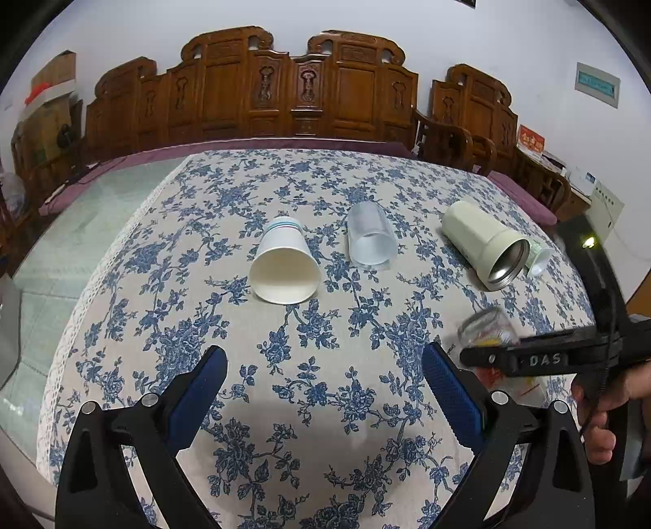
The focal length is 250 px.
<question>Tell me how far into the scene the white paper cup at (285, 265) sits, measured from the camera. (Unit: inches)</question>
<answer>9.3</answer>
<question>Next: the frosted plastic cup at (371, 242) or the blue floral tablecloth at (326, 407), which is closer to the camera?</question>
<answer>blue floral tablecloth</answer>
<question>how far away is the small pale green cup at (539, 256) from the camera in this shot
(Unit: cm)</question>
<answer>31.9</answer>
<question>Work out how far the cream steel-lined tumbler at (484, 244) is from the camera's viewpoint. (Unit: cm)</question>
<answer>27.9</answer>
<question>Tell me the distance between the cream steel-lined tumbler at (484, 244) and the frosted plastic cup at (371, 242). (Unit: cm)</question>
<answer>15.4</answer>
